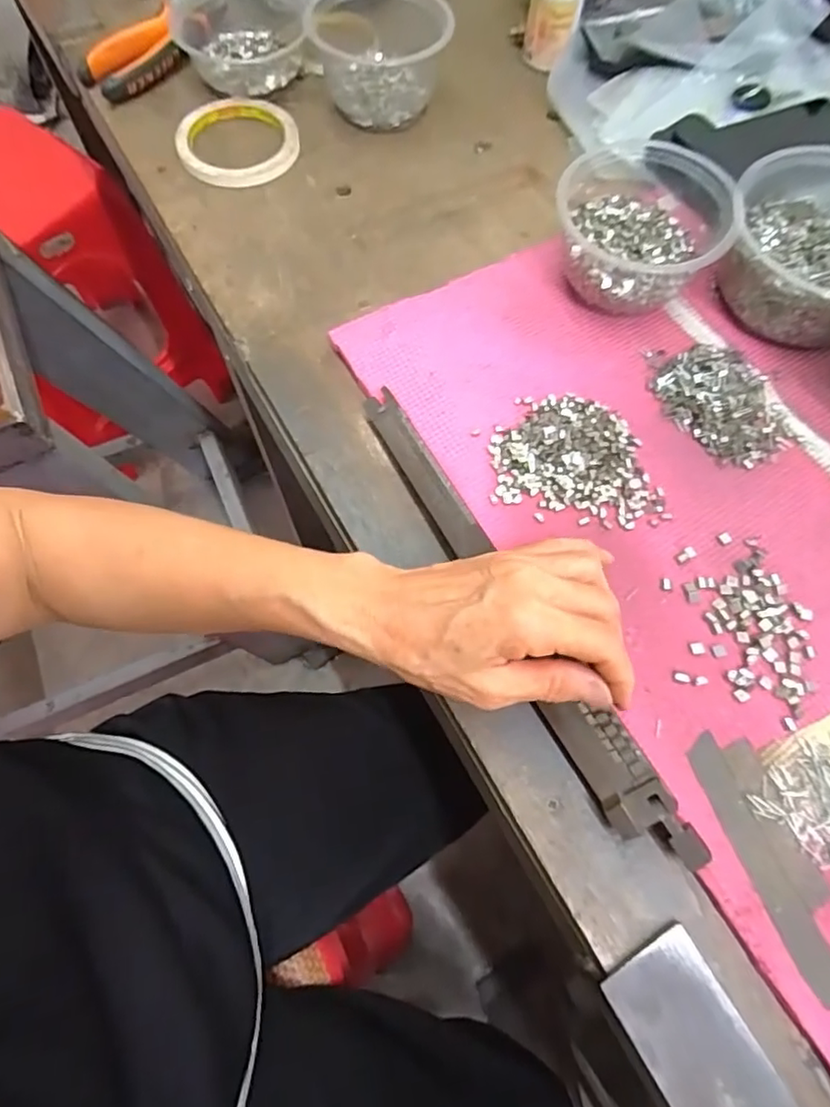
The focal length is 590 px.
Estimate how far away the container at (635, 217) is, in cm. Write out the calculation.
Opposite edges: (560, 228), (735, 228)
Actual size ≈ 12.2 cm
Size in pixels = 735 − 560 = 175 px
Distance = focal length × actual size / size in pixels = 590 × 12.2 / 175 = 41.1 cm
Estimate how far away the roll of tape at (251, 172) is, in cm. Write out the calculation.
Opposite edges: (174, 143), (300, 143)
Actual size ≈ 10.4 cm
Size in pixels = 300 − 174 = 126 px
Distance = focal length × actual size / size in pixels = 590 × 10.4 / 126 = 48.7 cm
